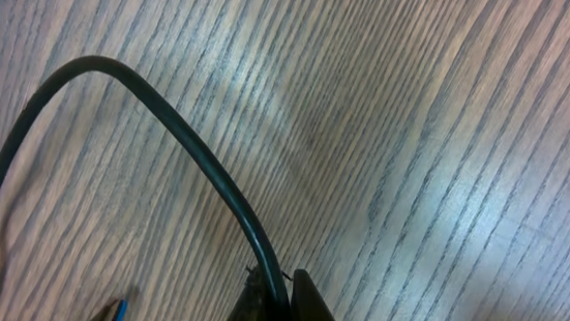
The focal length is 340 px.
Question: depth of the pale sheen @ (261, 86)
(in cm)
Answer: 15 cm

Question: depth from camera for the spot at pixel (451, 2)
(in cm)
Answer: 15 cm

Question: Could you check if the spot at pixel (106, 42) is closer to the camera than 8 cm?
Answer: No

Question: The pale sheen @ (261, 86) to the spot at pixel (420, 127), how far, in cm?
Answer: 8 cm

